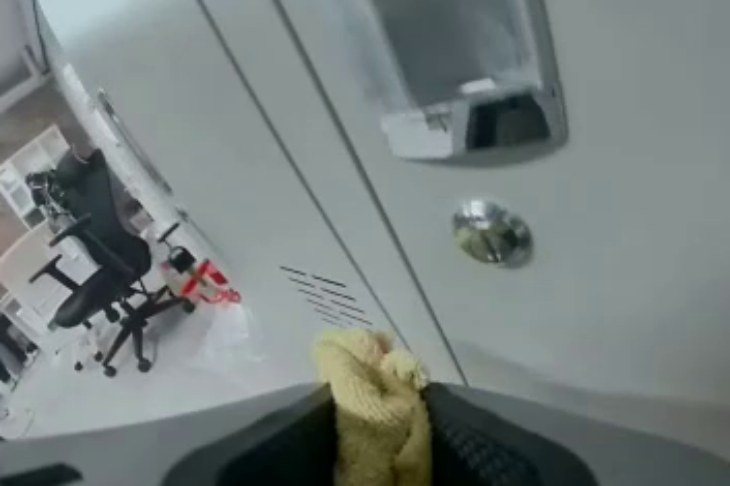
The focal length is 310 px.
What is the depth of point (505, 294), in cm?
9.8
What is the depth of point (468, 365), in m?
0.15
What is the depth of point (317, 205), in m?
0.12
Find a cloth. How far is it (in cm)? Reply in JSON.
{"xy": [375, 472], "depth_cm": 8.8}
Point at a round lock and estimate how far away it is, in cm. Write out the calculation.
Location: (491, 232)
Edges: (456, 213), (525, 255)
Size in the image = sqrt((525 - 456)^2 + (255 - 213)^2) = 81 px
Physical size: about 2.3 cm
Distance = focal length * physical size / size in the image = 310 * 2.3 / 81 = 8.8 cm
